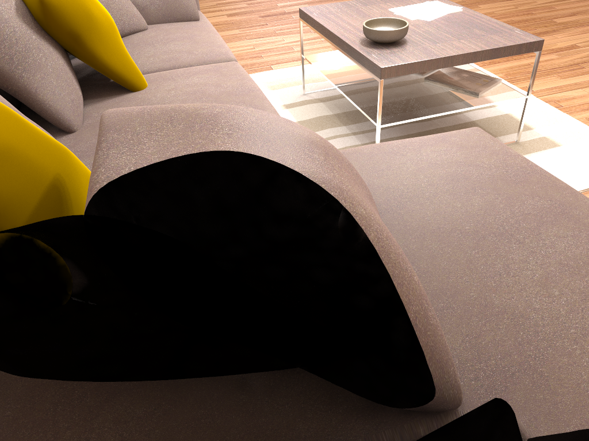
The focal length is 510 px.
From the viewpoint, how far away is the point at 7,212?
103 centimetres

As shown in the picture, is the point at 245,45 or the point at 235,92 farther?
the point at 245,45

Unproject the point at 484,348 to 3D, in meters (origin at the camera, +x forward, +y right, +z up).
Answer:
(0.99, 0.37, -0.25)

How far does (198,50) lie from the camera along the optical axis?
2.53m

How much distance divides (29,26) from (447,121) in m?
2.20

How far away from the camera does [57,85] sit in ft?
6.05

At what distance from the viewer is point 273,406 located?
0.92 m

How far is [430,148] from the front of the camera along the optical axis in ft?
5.37

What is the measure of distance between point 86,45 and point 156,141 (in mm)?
1236

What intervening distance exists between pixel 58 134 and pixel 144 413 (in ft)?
4.28

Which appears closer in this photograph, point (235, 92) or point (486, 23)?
point (235, 92)

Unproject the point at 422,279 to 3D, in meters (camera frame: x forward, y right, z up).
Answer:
(1.12, 0.28, -0.13)

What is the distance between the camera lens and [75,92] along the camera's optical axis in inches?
76.0

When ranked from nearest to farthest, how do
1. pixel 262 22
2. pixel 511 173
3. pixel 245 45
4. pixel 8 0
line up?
pixel 511 173 → pixel 8 0 → pixel 245 45 → pixel 262 22

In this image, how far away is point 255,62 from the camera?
3966mm

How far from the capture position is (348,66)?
3051mm

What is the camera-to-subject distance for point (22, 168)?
42.9 inches

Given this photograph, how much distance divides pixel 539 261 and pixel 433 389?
0.43 meters

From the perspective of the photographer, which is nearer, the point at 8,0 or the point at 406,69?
the point at 8,0

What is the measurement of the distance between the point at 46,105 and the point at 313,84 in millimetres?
2082

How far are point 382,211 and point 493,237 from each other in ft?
0.91

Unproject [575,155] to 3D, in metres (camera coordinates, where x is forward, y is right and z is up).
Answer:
(2.62, 1.44, 0.33)

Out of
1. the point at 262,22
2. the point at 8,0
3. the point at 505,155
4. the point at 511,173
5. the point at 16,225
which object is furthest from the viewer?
the point at 262,22
